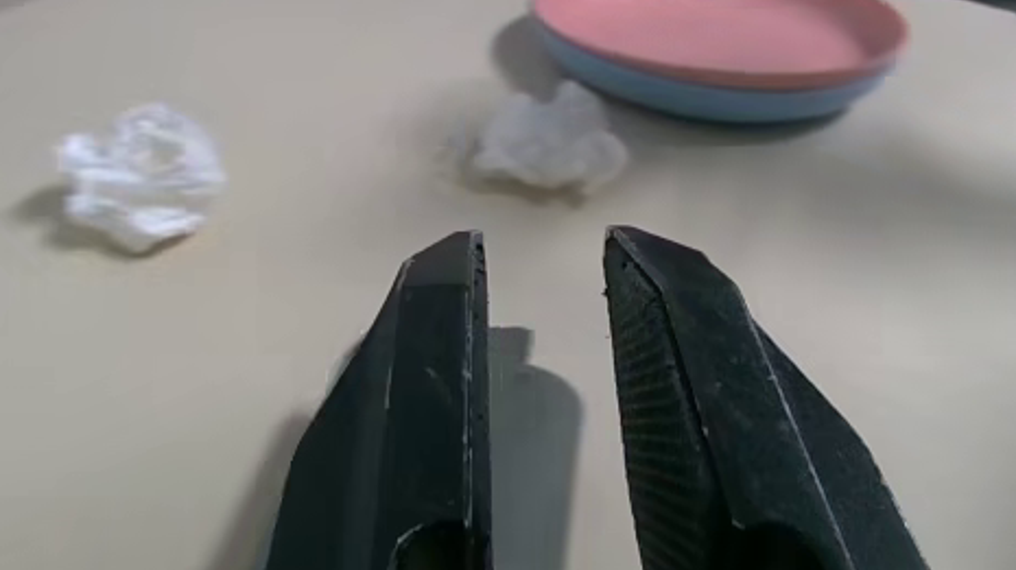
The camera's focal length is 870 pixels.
<question>gripper aperture needed for the tissue at <147, 180> in mm? Return JSON.</question>
<answer>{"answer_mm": 55}</answer>
<question>what is distance of the pink plate at <807, 33> to the camera
Answer in mm. Return JSON.</question>
<answer>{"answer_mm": 507}</answer>
